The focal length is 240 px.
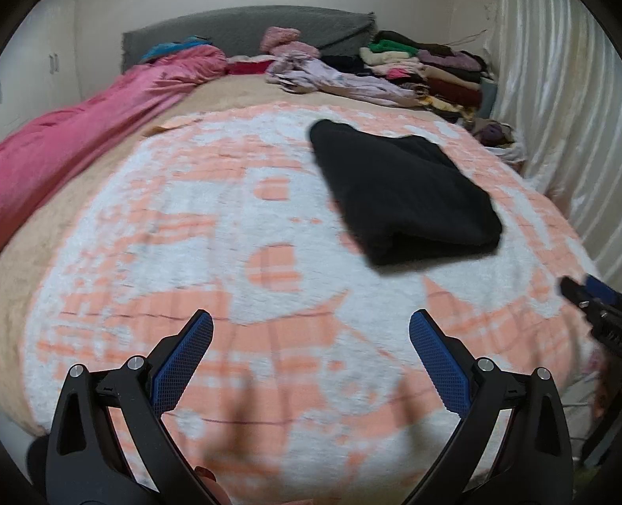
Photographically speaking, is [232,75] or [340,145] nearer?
[340,145]

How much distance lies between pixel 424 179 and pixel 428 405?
0.206 m

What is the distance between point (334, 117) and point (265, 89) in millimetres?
501

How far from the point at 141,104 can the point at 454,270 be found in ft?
2.878

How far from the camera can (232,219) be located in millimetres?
244

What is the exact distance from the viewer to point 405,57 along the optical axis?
3.902 ft

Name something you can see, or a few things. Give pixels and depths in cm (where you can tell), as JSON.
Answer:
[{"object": "grey headboard", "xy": [239, 31]}, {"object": "lilac garment", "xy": [333, 80], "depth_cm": 76.3}, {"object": "orange-and-white blanket", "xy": [230, 240], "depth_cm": 22.3}, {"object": "white curtain", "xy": [566, 106]}, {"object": "black garment", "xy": [404, 192], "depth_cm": 20.3}, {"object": "pink duvet", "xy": [85, 126]}]

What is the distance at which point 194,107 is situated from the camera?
2.051ft

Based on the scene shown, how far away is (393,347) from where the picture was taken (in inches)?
6.37

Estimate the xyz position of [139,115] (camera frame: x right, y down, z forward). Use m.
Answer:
(-0.523, -0.413, 0.513)

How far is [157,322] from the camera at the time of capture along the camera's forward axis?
0.157 m

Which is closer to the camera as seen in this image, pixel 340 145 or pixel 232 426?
pixel 232 426

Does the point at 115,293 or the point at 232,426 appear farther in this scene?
the point at 115,293

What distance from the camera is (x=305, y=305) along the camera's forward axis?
18.1cm

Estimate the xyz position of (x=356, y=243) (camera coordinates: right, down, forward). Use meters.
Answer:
(0.044, -0.009, 0.233)

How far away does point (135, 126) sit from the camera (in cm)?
50.5

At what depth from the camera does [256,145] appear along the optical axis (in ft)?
1.223

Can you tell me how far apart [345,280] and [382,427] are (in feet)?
0.394
